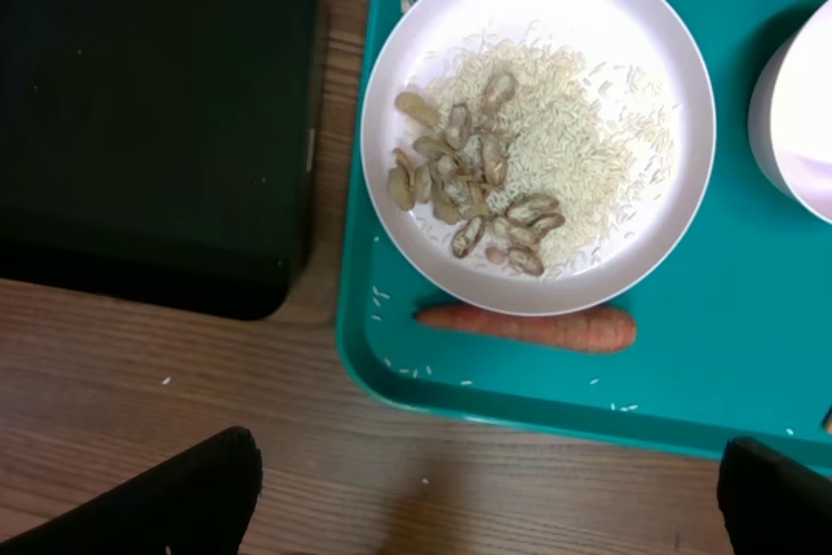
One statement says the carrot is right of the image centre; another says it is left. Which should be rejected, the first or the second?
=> The second.
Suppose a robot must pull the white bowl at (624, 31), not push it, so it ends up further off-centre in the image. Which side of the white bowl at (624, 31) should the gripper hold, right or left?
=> Right.
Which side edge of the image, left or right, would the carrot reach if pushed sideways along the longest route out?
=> Left.
